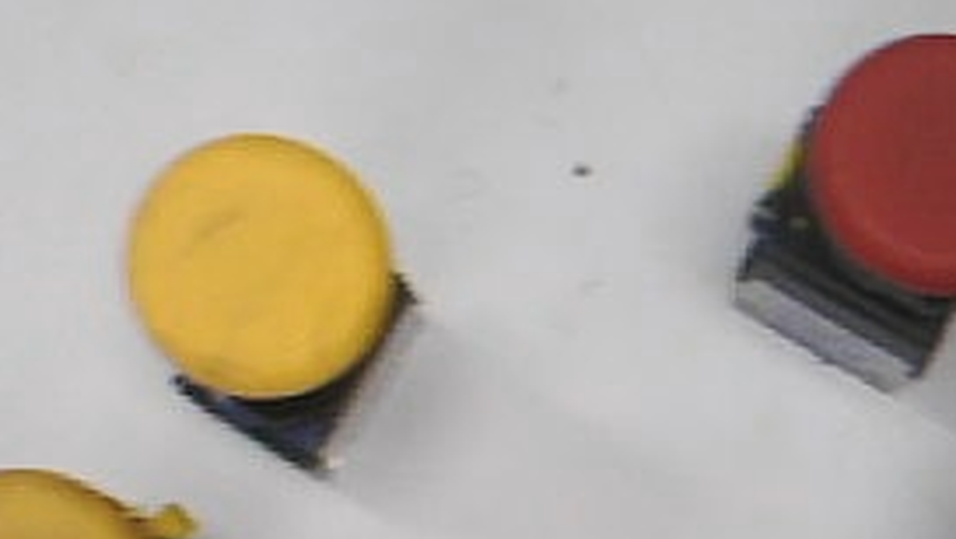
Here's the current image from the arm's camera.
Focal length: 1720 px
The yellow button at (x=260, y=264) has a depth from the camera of 0.245 m.
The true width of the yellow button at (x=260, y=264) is 0.036 m.
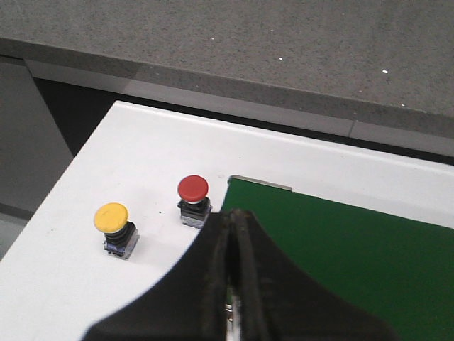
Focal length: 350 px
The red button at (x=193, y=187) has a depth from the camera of 0.426 m.
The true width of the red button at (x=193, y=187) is 0.036 m.
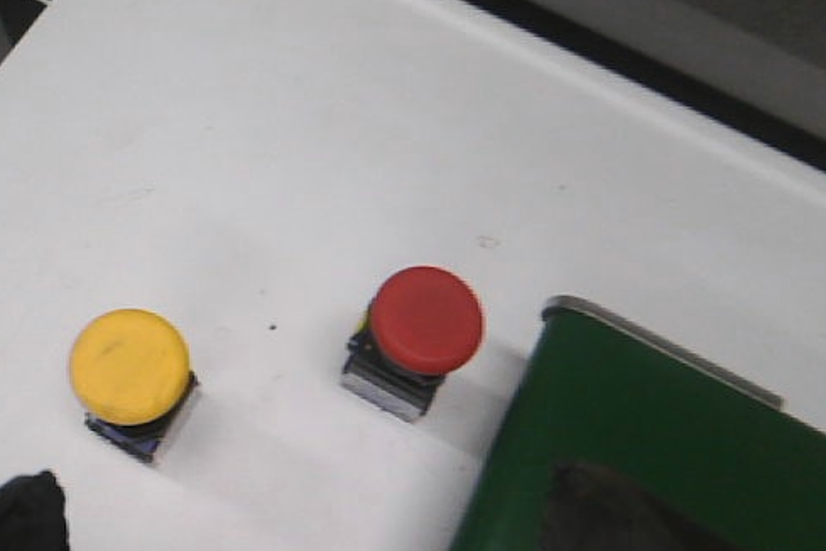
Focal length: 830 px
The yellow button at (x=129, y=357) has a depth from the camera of 0.263 m.
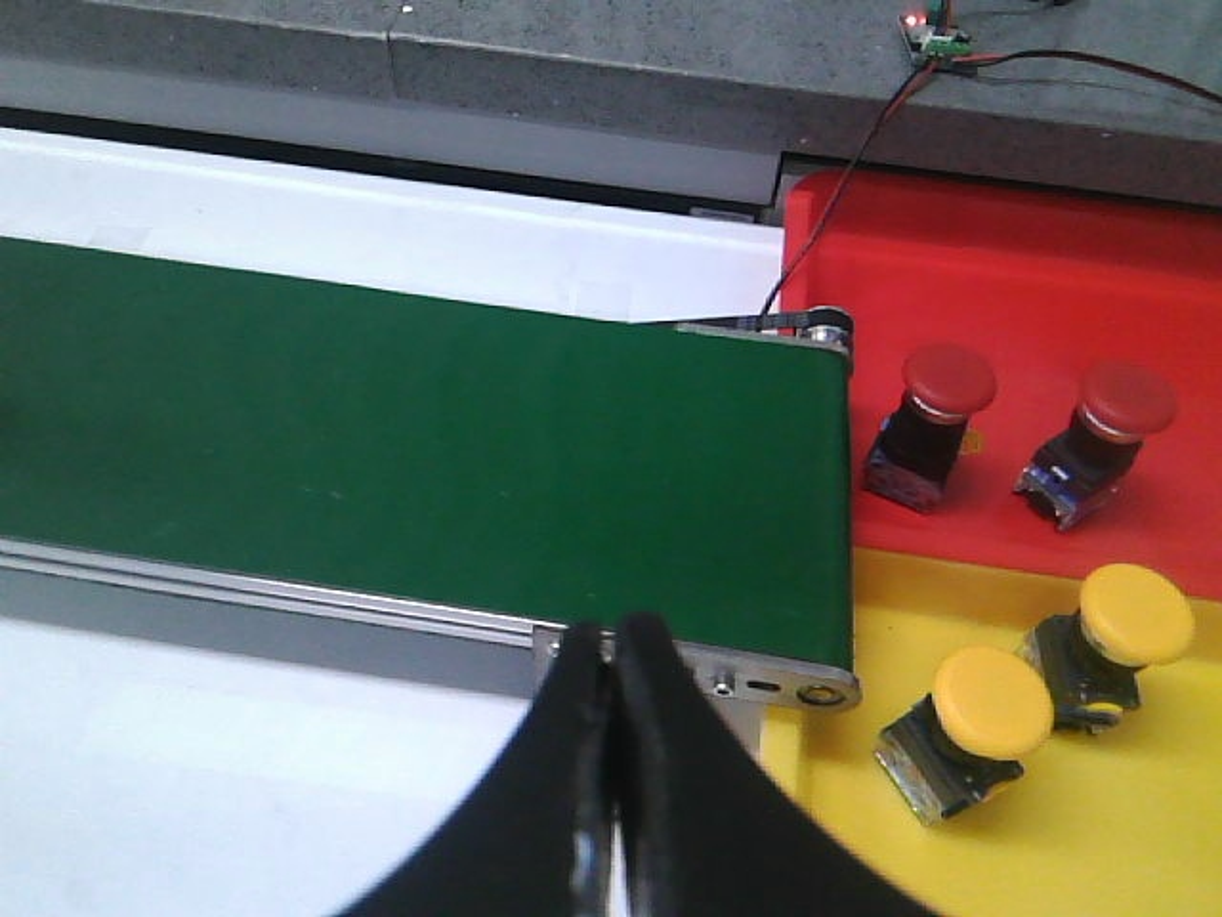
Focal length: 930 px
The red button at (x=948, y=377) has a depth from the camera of 0.387 m.
